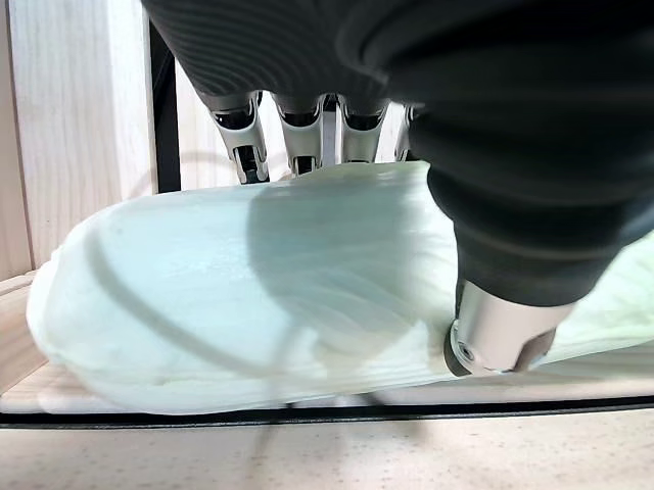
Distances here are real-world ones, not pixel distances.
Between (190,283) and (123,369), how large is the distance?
0.032m

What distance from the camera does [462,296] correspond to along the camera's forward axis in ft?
0.255

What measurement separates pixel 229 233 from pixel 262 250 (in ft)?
0.043

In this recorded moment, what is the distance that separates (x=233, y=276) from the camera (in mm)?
108

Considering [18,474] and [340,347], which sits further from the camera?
[340,347]

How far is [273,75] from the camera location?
72 millimetres

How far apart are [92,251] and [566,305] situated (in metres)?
0.122

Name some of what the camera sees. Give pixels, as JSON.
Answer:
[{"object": "cabbage", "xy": [255, 286]}]

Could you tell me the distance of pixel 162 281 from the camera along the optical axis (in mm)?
105

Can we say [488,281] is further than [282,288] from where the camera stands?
No

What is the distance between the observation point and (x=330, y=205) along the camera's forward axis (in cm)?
10.7

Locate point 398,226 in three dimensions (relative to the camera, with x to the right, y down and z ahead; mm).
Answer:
(20, -12, 100)

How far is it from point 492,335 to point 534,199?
0.039 m

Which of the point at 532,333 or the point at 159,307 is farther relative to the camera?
the point at 159,307

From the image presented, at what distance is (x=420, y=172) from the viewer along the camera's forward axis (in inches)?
4.18

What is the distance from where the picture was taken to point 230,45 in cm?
6.5

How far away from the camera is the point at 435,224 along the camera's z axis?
10.3cm

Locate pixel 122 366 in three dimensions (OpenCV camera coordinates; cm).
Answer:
(-5.4, 2.6, 8.2)
